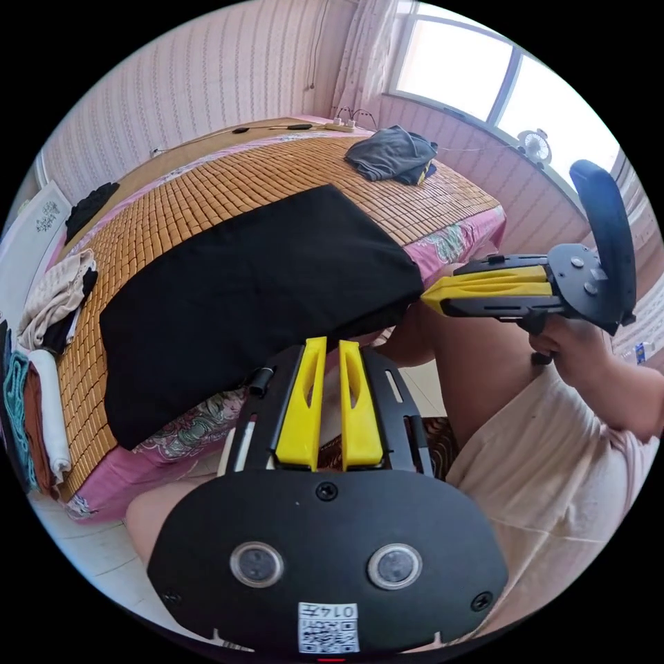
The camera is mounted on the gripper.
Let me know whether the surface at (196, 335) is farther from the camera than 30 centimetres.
No
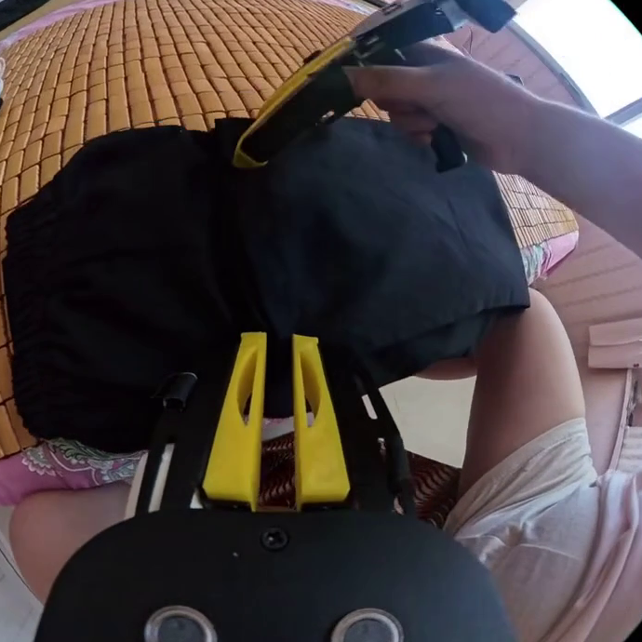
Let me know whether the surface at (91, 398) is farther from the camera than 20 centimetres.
No
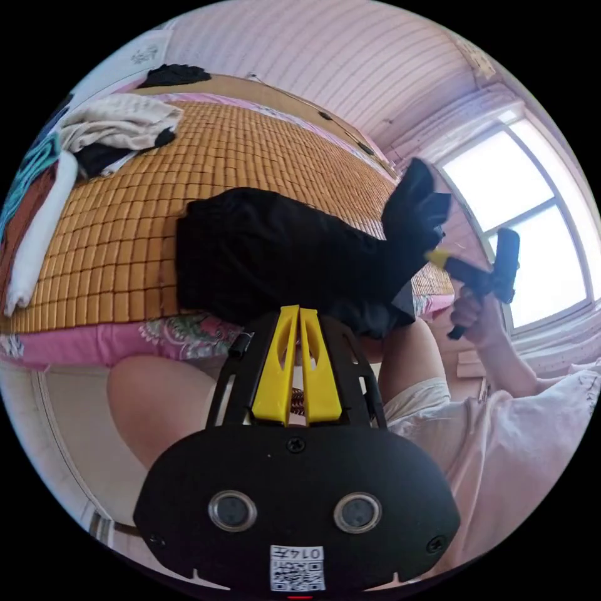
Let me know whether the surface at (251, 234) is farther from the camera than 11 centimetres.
Yes
